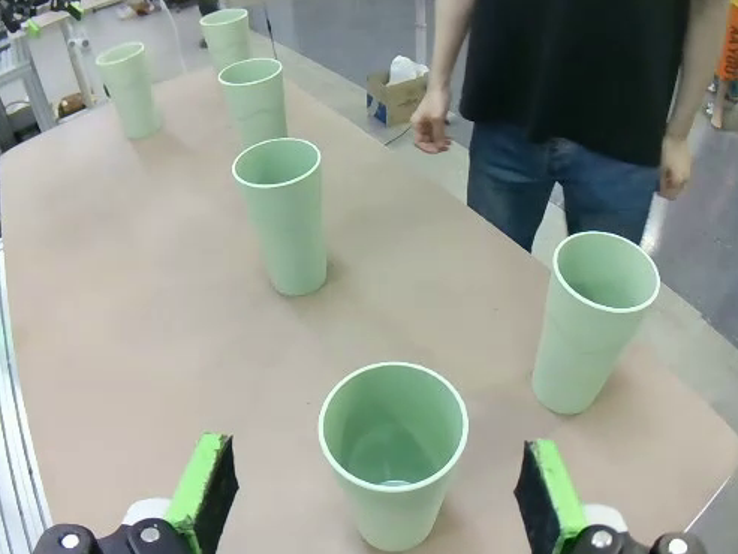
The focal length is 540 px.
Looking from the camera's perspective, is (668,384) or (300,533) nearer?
(300,533)

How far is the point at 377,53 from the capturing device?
3.436 m

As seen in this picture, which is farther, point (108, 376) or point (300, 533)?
point (108, 376)

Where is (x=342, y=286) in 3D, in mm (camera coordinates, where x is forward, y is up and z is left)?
(610, -11, 31)

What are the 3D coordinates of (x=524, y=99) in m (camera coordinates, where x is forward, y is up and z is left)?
(0.759, 0.269, -0.237)

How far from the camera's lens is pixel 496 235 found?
0.658 meters

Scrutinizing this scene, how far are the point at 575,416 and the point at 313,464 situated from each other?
249 millimetres

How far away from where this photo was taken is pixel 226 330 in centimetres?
57.2

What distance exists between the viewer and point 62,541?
0.241ft

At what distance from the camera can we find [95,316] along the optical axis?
597 millimetres

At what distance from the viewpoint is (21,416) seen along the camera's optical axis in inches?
25.71

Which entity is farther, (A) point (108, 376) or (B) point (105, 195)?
(B) point (105, 195)

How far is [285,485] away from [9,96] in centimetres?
368.1

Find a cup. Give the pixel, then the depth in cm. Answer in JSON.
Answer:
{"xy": [389, 455], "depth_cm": 37.9}

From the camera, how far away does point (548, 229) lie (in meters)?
2.069

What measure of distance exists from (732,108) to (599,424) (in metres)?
3.102

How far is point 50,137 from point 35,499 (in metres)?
0.753

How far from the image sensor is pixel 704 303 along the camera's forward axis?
5.720 feet
